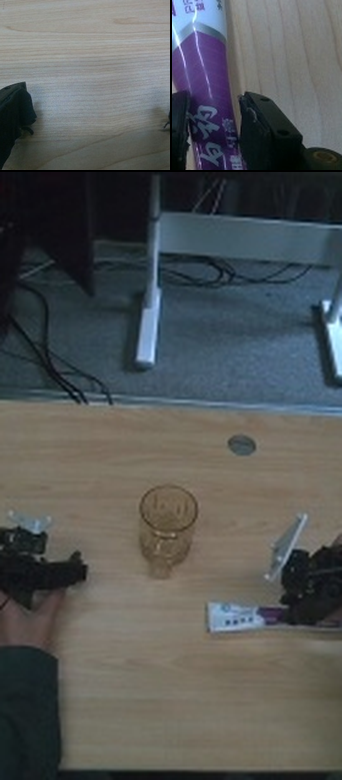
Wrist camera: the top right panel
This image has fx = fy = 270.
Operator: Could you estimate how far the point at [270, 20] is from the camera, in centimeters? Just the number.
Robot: 14.0
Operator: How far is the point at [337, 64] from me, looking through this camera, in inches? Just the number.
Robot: 5.9
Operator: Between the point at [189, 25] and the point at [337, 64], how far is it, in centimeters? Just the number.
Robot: 8.0
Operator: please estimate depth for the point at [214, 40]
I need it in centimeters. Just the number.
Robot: 10.9
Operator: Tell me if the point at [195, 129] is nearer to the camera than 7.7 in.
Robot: Yes.
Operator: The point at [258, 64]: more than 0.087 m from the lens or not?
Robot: Yes.
